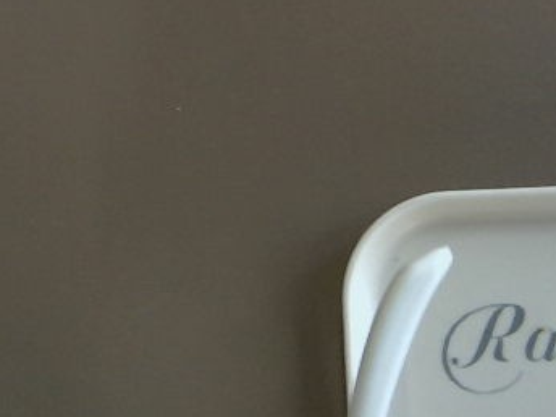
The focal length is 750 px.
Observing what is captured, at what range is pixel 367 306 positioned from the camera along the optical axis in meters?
0.247

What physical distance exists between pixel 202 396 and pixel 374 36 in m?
0.140

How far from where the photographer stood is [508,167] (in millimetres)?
245

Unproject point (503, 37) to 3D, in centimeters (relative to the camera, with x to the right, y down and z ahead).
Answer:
(7.6, -5.8, 24.8)

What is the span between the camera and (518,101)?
0.246 meters

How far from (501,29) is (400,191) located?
65 mm

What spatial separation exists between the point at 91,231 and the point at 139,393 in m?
0.061

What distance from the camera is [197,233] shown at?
272mm

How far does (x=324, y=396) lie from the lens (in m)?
0.256

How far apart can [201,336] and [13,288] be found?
7.8 centimetres

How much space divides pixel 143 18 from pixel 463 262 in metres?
0.150

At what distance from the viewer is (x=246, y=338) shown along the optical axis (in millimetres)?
265

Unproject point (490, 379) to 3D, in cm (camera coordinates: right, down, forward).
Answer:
(6.7, 5.3, 24.1)

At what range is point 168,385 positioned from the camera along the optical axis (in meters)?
0.271

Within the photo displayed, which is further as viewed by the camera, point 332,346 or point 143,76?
point 143,76

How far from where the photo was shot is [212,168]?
272 millimetres

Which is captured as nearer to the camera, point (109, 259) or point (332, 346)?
point (332, 346)

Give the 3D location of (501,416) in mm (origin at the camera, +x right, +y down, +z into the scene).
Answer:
(70, 64, 239)

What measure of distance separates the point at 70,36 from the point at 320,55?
0.102 metres

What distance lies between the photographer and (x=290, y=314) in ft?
0.857
